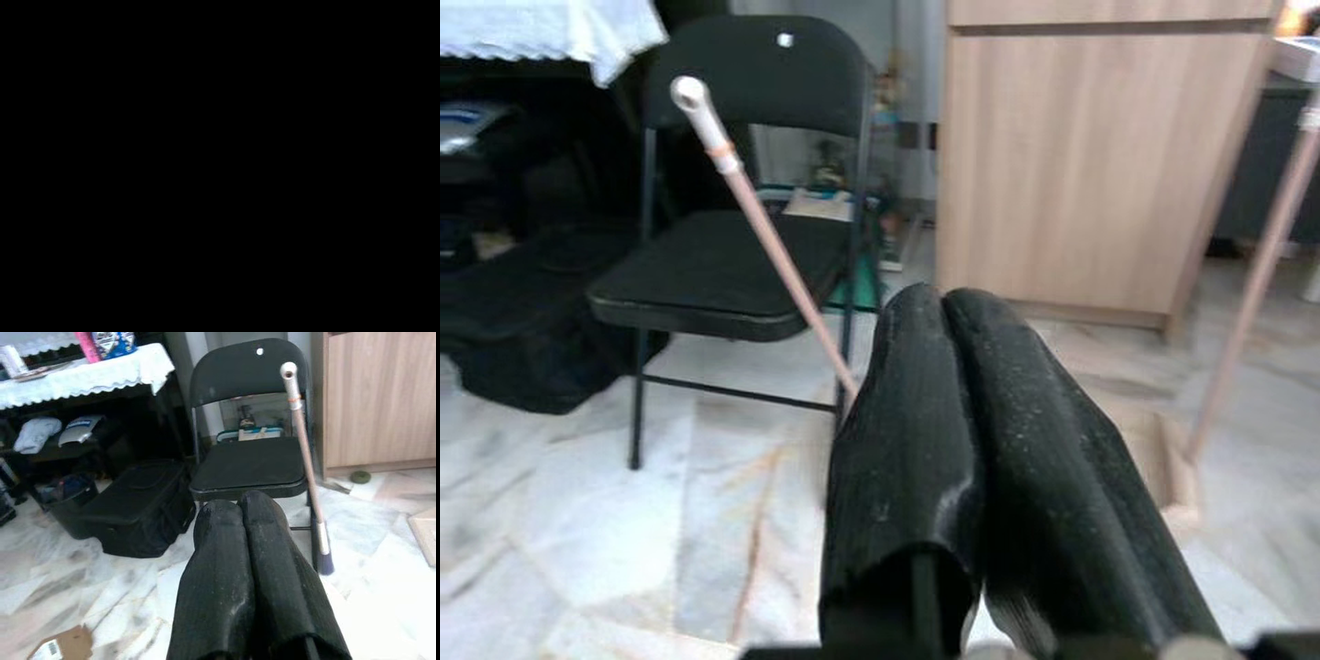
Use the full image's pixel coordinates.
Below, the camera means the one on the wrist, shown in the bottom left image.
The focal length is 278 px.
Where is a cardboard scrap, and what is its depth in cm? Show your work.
Position in the image: (61, 646)
Edges: (40, 642), (92, 642)
Span in pixels = 92 − 40 = 52 px
True span ≈ 18.8 cm
Depth = focal length × true span ÷ span in pixels = 278 × 18.8 ÷ 52 = 100.5 cm
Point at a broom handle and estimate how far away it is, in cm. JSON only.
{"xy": [308, 462], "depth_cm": 76.0}
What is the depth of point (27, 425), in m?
1.45
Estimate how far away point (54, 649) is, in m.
0.97
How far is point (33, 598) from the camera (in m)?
1.24
